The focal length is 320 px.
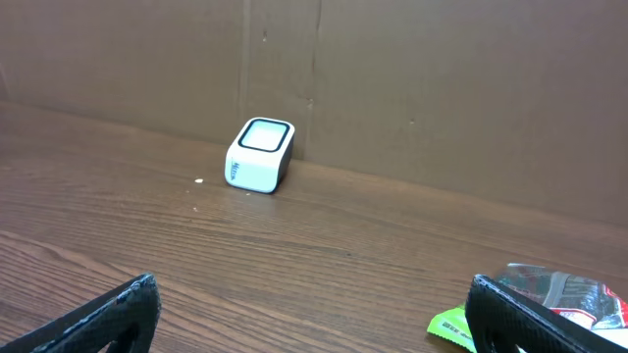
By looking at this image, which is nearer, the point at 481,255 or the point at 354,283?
the point at 354,283

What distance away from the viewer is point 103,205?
0.438 meters

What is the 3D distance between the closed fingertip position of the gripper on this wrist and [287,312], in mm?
240

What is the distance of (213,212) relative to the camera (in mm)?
453

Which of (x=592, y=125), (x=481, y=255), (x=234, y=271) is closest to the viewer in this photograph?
(x=234, y=271)

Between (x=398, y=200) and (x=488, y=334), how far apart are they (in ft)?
1.552

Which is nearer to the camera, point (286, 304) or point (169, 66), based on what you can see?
point (286, 304)

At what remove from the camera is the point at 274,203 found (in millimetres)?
493

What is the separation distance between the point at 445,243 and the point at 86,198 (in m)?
0.512

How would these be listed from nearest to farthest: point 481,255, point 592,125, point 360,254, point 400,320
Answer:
point 400,320
point 360,254
point 481,255
point 592,125

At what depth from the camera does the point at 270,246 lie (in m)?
0.399

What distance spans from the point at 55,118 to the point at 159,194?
0.459 meters

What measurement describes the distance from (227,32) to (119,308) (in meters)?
0.617

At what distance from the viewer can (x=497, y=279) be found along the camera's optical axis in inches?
14.74

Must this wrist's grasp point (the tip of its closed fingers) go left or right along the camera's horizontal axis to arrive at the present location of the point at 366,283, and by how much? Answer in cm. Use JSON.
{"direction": "right", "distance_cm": 6.3}

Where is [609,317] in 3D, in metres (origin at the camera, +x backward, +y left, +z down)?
(-0.265, -0.250, 0.119)

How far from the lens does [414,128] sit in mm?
578

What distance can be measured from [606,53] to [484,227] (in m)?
0.313

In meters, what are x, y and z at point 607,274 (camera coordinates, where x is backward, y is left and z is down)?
(-0.425, -0.400, 0.133)

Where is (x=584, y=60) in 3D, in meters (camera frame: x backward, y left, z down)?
(-0.477, -0.414, -0.174)

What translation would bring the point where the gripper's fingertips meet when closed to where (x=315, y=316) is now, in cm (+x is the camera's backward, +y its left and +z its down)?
(-21.6, -0.4, 10.3)

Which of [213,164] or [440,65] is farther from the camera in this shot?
[213,164]

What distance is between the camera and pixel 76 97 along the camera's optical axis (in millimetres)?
748

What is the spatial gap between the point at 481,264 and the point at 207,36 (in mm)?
607

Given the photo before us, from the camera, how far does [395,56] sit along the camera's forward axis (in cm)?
54.2

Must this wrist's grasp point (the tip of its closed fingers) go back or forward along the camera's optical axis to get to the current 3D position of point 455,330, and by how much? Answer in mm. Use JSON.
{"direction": "forward", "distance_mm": 191}

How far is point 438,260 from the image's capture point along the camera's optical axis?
410 mm
